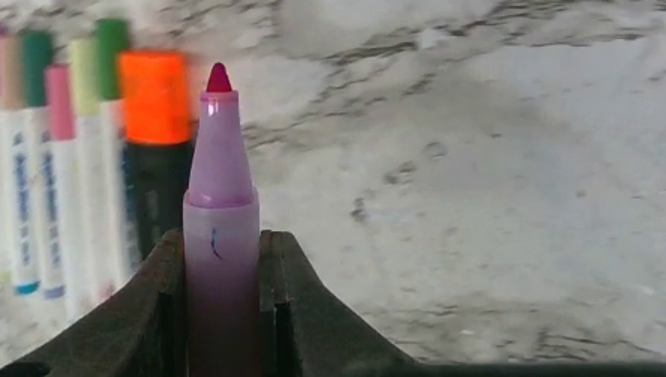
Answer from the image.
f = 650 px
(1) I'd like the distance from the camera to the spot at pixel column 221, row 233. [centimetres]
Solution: about 11.7 centimetres
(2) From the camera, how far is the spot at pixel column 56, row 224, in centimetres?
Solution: about 27.7 centimetres
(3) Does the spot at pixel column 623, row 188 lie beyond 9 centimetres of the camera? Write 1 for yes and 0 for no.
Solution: 1
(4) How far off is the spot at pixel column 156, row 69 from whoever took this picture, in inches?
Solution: about 9.0 inches
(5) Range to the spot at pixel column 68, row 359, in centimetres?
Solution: about 7.5 centimetres
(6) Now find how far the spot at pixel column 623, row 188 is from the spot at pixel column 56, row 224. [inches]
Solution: about 8.7 inches
